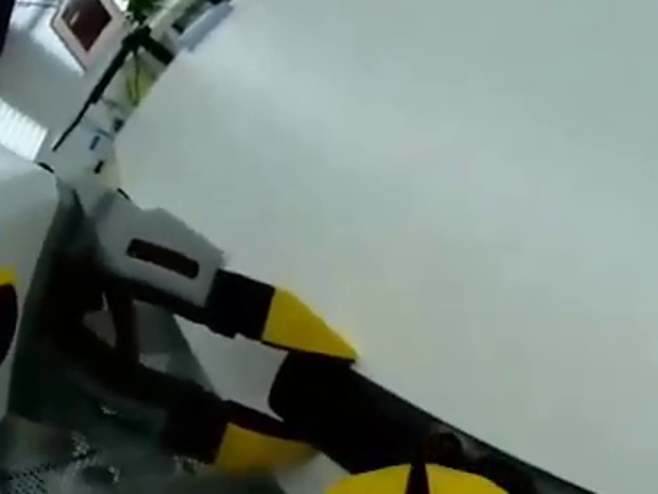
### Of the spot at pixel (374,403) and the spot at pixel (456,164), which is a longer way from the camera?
the spot at pixel (456,164)

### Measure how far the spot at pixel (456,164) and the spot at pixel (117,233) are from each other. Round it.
15cm

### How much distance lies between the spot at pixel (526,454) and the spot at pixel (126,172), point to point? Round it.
56cm

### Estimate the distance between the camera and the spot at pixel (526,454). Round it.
11cm

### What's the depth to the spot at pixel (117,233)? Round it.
12cm

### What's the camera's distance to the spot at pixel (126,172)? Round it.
48cm

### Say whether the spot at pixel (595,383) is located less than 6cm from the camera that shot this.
no

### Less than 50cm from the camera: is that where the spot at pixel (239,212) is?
yes

